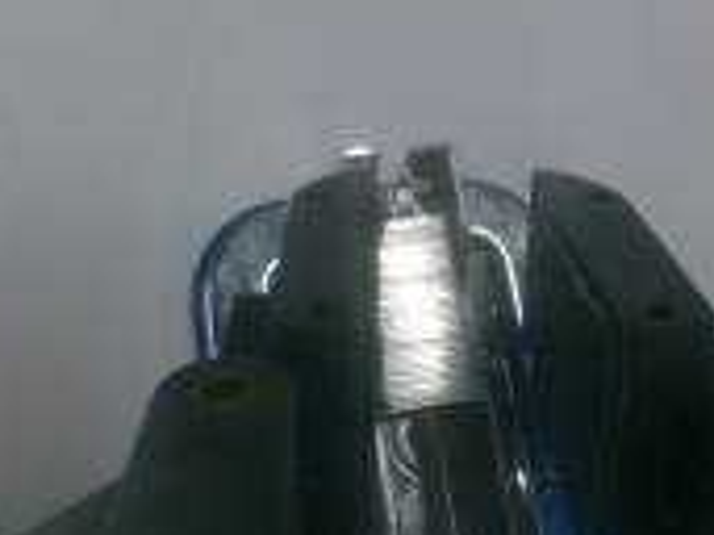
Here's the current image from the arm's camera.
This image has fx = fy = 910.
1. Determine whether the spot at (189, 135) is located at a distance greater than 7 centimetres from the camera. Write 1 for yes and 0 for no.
1
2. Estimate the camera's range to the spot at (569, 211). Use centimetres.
8.9 centimetres
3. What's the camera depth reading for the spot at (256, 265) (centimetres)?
11.8 centimetres
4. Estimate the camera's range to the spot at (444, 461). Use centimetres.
9.0 centimetres
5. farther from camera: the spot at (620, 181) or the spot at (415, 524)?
The spot at (620, 181)
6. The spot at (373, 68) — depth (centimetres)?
16.0 centimetres
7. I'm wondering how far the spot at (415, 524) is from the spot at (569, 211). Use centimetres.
3.4 centimetres
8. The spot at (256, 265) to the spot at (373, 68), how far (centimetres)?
5.8 centimetres
